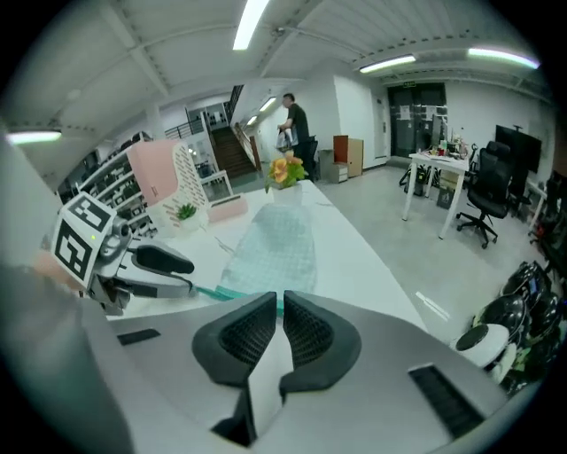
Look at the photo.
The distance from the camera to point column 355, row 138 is 2.69 meters.
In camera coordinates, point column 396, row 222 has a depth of 1.30 meters.
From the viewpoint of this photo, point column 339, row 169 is 2.56 meters away.
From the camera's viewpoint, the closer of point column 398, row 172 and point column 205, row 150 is point column 398, row 172.
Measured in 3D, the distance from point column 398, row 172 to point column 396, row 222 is 2.64 meters.
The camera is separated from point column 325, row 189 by 2.53 meters.
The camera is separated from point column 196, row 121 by 3.55 meters.
